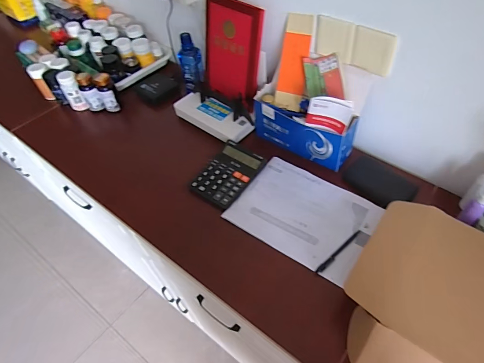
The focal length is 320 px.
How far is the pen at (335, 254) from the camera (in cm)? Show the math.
Opposite edges: (316, 273), (361, 230)
Physical span parallel to the image plane ≈ 12.3 cm
Apparent span = √((361 − 316)² + (273 − 230)²) = 62 px
Depth = focal length × physical span / apparent span = 320 × 12.3 / 62 = 63.5 cm
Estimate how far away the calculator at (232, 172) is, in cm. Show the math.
Opposite edges: (247, 151), (205, 201)
Physical span parallel to the image plane ≈ 15.3 cm
Apparent span = √((247 − 205)² + (201 − 151)²) = 65 px
Depth = focal length × physical span / apparent span = 320 × 15.3 / 65 = 75.3 cm
